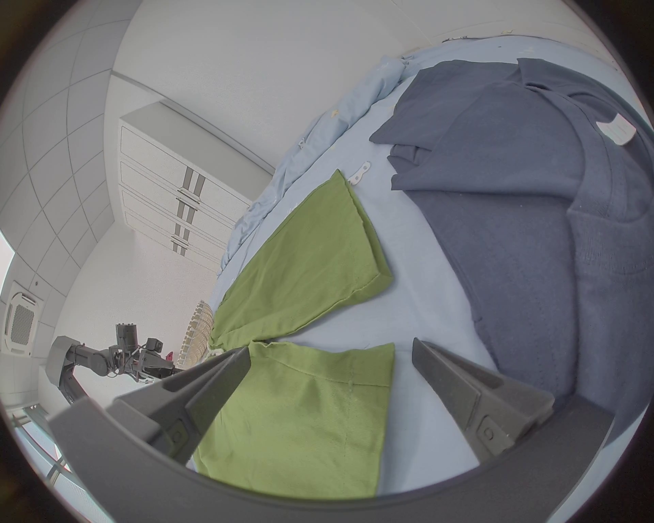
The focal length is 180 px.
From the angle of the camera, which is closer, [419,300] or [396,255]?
[419,300]

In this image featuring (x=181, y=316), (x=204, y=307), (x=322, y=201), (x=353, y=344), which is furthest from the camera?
(x=181, y=316)

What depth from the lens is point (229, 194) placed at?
128.2 centimetres

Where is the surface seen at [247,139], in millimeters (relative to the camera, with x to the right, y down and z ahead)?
(-731, -1134, 1363)

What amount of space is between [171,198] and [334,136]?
67.19 inches

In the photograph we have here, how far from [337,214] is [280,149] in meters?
1.637

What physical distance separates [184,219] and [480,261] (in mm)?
2136

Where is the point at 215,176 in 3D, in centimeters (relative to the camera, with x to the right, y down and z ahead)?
(-86.3, -66.2, 115.8)

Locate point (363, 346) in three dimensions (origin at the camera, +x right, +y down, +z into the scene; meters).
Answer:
(0.026, 0.058, 0.112)

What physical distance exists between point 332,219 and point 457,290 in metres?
0.170

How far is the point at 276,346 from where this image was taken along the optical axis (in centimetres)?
15.9

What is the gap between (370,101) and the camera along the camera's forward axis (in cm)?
39.0

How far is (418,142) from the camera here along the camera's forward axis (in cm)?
15.8

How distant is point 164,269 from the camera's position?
2.119 meters

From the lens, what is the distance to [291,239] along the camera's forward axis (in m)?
0.306

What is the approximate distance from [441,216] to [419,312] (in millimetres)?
68

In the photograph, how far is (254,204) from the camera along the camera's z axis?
2.571 feet

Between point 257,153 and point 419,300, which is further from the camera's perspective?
point 257,153

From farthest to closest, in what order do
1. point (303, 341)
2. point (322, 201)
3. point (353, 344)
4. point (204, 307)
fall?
point (204, 307)
point (322, 201)
point (303, 341)
point (353, 344)

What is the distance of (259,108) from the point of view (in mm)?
1143

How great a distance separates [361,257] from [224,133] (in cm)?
192.2

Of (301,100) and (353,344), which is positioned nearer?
(353,344)

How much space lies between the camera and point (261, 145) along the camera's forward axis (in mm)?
1418
